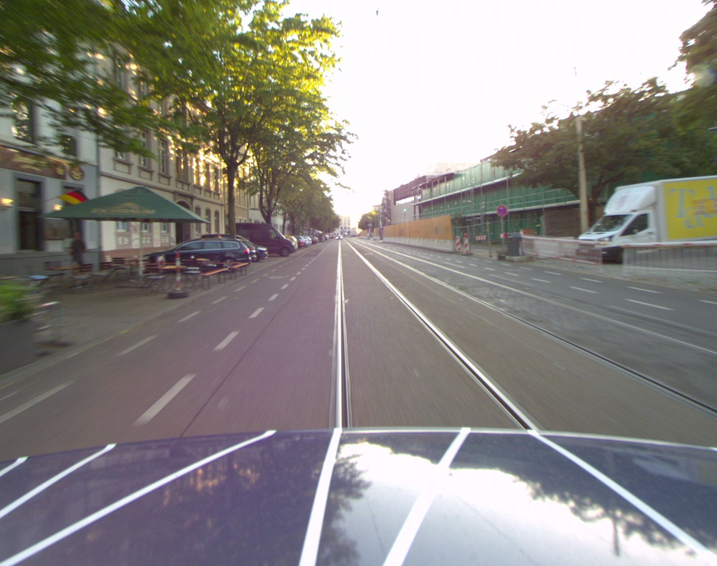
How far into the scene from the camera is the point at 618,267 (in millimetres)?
15799

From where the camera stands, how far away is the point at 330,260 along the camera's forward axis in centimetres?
2361

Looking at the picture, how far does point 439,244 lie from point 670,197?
18.9 meters

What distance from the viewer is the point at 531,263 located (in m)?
18.3

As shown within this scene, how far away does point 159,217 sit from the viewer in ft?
33.9

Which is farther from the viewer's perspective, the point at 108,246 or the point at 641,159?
the point at 641,159

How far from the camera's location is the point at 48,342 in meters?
5.38

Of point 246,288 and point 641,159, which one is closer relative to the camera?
point 246,288

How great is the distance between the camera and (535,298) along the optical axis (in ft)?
30.6

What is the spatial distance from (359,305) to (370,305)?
258mm

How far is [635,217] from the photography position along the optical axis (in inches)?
625

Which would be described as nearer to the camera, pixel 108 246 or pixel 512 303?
pixel 512 303

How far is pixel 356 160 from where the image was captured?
29.3 m

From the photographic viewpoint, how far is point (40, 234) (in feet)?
41.6

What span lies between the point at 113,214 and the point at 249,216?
33.5m

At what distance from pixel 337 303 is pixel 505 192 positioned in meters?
31.7

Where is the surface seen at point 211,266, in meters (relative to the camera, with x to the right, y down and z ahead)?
(-5.82, -0.65, 14.54)

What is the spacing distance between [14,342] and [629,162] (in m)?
27.2

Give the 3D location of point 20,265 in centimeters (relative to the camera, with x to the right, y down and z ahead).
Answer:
(-1119, -59, 1184)

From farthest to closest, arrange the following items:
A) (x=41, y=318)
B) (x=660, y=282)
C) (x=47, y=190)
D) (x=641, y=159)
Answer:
(x=641, y=159), (x=47, y=190), (x=660, y=282), (x=41, y=318)

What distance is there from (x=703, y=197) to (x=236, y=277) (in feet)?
63.2

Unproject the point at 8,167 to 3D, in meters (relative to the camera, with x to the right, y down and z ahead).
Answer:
(-11.20, -3.66, 11.08)

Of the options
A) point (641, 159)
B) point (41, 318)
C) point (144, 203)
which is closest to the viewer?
point (41, 318)
